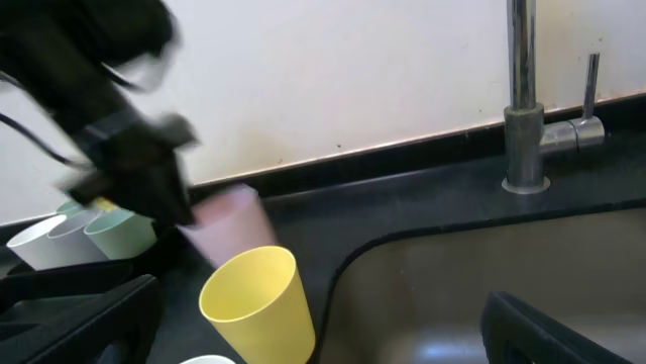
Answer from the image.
Question: If the photo were flipped horizontally, which side would the faucet be on, right or left?
a) right b) left
Answer: b) left

Question: If a cursor that belongs on the faucet sat on the pink cup at (232, 231) instead, which way would it be off, right or left?
a) left b) right
Answer: a) left

Question: Which of the pink cup at (232, 231) or the faucet sits with a smaller gap to the image's upper border?
a) the pink cup b) the faucet
Answer: b) the faucet

Question: After giving the photo a quarter turn to the right, is the gripper below or above the yellow cup at (236, 296)?
a) below b) above
Answer: a) below

